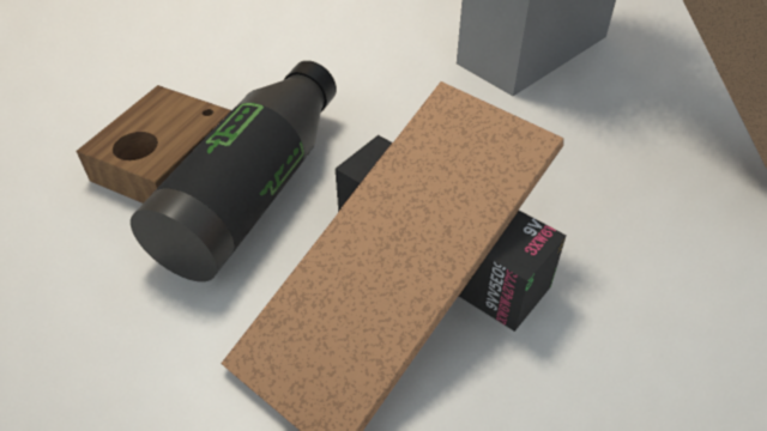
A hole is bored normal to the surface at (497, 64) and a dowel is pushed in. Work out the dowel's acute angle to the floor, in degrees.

About 0 degrees.

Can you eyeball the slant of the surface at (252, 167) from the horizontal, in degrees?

About 45 degrees.

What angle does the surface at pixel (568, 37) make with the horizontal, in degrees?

About 90 degrees.

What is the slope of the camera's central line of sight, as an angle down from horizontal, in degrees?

About 47 degrees.

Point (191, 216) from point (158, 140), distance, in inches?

About 3 in.

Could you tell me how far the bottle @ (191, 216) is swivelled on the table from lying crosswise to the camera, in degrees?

About 66 degrees.

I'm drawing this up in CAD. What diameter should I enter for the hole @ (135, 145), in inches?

About 1 in.

